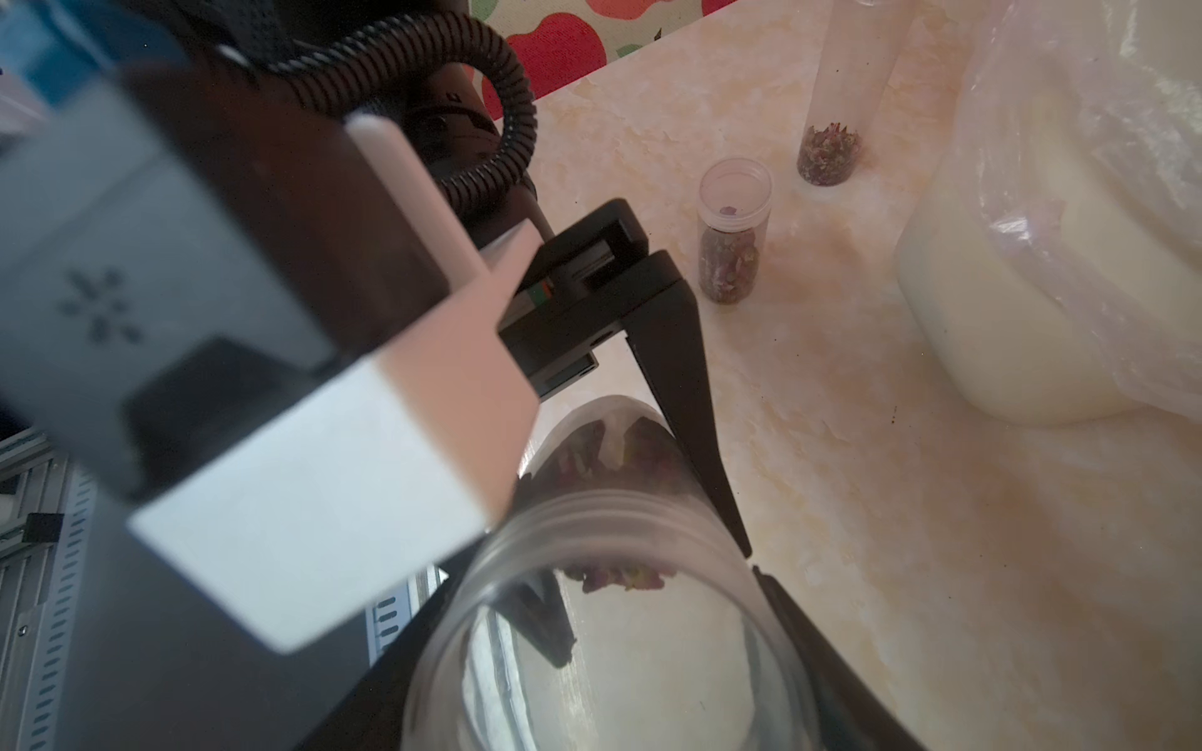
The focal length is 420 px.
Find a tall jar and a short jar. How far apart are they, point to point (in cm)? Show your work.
Tall jar: at (833, 98), depth ≈ 35.5 cm
Short jar: at (734, 230), depth ≈ 31.1 cm
Gap across the image ≈ 15.2 cm
Depth gap = 35.5 − 31.1 = 4.4 cm
Distance = √(gap across the image² + depth gap²) = √(15.2² + 4.4²) = 15.8 cm
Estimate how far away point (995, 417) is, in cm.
31.8
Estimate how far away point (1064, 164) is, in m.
0.166
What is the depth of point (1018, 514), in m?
0.299
